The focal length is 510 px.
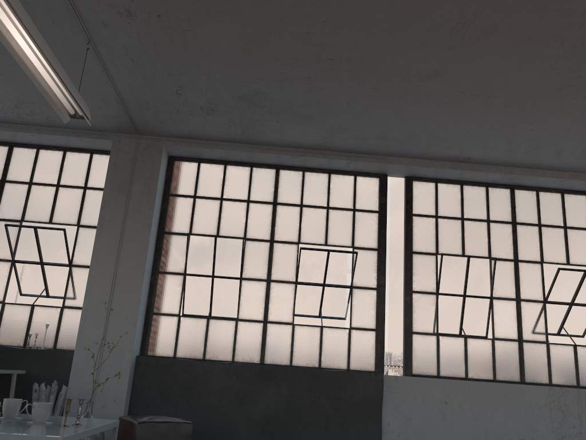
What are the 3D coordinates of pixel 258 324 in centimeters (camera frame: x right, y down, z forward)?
(-37, 97, 546)

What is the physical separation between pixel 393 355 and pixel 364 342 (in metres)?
20.6

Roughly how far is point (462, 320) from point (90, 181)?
177 inches

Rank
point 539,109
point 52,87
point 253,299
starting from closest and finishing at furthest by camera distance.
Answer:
1. point 52,87
2. point 539,109
3. point 253,299

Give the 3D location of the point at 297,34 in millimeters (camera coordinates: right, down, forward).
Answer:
(32, -1496, 3798)

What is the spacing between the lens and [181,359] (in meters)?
5.17

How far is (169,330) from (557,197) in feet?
15.6

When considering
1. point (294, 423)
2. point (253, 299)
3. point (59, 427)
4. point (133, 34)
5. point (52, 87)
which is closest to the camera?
point (59, 427)

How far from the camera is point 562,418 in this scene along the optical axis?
5.23 metres

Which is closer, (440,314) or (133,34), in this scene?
(133,34)

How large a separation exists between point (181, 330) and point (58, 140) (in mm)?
2542

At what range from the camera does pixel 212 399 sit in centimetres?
507

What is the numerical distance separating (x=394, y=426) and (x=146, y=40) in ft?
13.9

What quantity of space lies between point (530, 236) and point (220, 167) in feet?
12.2

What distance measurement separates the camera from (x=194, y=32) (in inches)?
152

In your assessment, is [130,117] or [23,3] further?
[130,117]

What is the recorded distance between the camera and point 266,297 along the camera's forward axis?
5.51 metres

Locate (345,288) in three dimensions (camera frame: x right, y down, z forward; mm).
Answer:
(581, 602, 5633)

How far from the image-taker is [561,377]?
549 cm

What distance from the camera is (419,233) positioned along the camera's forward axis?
19.2ft

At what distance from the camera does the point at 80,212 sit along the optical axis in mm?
5668

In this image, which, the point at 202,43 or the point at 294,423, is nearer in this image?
the point at 202,43

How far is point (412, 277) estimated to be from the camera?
224 inches
